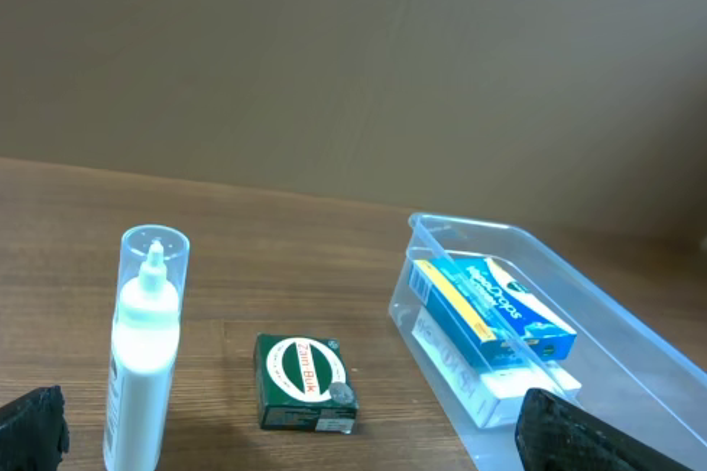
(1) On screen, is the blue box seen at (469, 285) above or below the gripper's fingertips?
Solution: above
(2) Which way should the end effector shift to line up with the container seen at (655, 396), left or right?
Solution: right
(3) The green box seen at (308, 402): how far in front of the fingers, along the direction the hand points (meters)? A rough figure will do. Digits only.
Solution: 0.16
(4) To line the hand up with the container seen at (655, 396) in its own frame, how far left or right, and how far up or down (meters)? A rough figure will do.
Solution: right 0.25, down 0.16
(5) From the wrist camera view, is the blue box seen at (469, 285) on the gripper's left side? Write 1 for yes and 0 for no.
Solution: 0
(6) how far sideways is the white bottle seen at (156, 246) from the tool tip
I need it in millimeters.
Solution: left 60
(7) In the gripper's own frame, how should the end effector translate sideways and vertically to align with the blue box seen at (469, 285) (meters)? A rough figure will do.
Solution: right 0.14, down 0.12
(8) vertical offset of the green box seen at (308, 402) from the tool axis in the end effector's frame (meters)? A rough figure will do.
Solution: down 0.15
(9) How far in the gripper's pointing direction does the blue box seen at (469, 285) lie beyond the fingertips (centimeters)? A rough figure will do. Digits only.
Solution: 25
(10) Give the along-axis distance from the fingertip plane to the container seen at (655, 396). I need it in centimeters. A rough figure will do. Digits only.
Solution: 17
